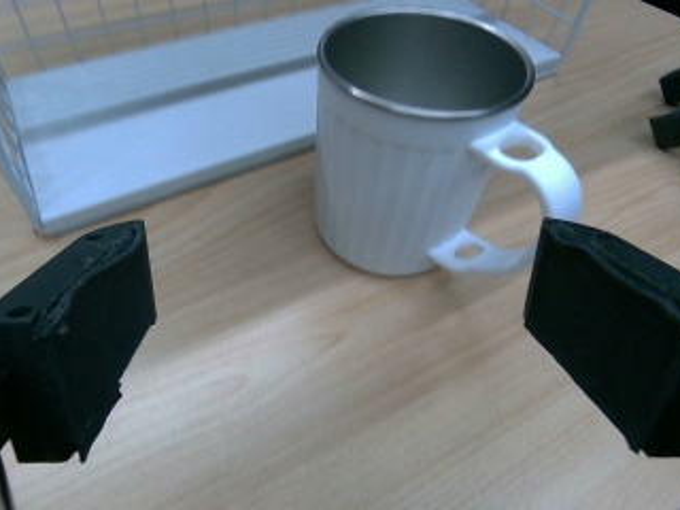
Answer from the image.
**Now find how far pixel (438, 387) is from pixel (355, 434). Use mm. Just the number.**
43

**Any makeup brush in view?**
no

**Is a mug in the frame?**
yes

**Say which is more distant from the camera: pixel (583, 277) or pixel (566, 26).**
pixel (566, 26)

